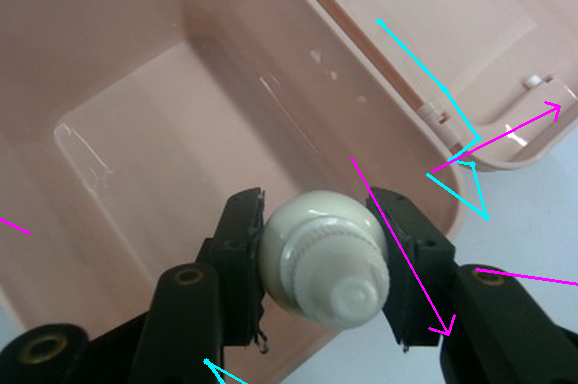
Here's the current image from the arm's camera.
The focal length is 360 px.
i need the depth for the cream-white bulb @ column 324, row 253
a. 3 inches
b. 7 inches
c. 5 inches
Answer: a
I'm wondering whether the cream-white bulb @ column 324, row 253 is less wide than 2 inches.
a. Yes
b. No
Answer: a
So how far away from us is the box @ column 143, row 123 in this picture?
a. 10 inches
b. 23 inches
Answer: a
